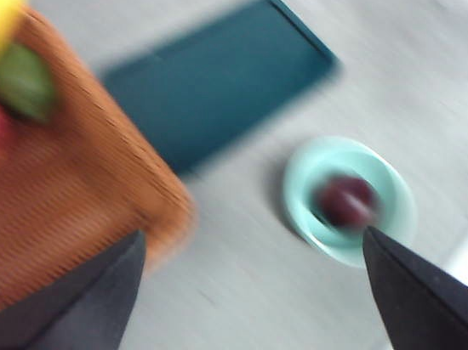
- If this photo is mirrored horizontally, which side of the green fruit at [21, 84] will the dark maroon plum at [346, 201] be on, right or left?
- Left
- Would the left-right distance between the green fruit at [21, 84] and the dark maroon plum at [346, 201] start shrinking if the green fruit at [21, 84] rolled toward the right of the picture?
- Yes
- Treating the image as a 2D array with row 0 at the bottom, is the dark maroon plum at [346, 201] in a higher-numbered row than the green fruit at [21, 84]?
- No
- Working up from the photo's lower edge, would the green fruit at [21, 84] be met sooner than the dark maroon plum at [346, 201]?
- No
